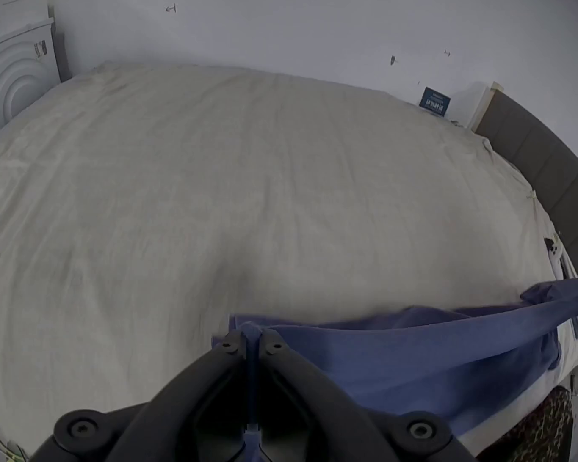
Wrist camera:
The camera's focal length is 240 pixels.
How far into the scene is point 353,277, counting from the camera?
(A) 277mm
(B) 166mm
A
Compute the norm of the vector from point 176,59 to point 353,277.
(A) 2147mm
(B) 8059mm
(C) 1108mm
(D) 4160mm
C
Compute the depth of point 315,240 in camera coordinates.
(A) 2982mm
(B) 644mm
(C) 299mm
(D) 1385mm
C
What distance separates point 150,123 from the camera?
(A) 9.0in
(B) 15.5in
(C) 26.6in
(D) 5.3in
B
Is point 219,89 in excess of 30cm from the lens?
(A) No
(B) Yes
B
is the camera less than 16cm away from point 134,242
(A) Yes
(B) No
B
